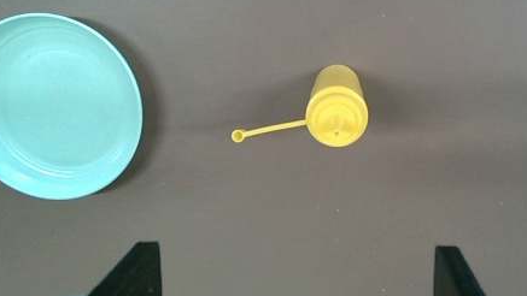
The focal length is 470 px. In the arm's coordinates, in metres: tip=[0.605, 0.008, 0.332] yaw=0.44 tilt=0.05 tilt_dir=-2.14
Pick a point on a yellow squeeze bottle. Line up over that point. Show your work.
Yellow squeeze bottle: pixel (335, 120)
Spot straight below the gripper: (325, 131)
Offset right in the image ≈ 0.008 m
Offset up in the image ≈ 0.008 m
Image right, in the arm's axes = (cos(yaw), sin(yaw)) = (cos(0.44), sin(0.44)) = (0.905, 0.426)
Image up, in the arm's axes = (-sin(yaw), cos(yaw)) = (-0.426, 0.905)
Move = offset right · image right + offset up · image up = 0.008 · (0.905, 0.426) + 0.008 · (-0.426, 0.905) = (0.004, 0.011) m
Target = tip + move = (0.605, 0.008) + (0.004, 0.011) = (0.609, 0.019) m
Length of the move = √(0.004² + 0.011²) = 0.012 m
Lined up to begin with (within 0.02 m)? 0.012 < 0.02, so yes
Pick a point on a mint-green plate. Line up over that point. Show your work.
Mint-green plate: pixel (48, 101)
Spot straight below the gripper: (325, 131)
Offset right in the image ≈ -0.306 m
Offset up in the image ≈ -0.001 m
Image right, in the arm's axes = (cos(yaw), sin(yaw)) = (cos(0.44), sin(0.44)) = (0.905, 0.426)
Image up, in the arm's axes = (-sin(yaw), cos(yaw)) = (-0.426, 0.905)
Move = offset right · image right + offset up · image up = -0.306 · (0.905, 0.426) + (-0.001) · (-0.426, 0.905) = (-0.277, -0.131) m
Target = tip + move = (0.605, 0.008) + (-0.277, -0.131) = (0.328, -0.123) m
Length of the move = √((-0.277)² + (-0.131)²) = 0.306 m
Lined up to begin with (within 0.02 m)? 0.306 ≥ 0.02, so no
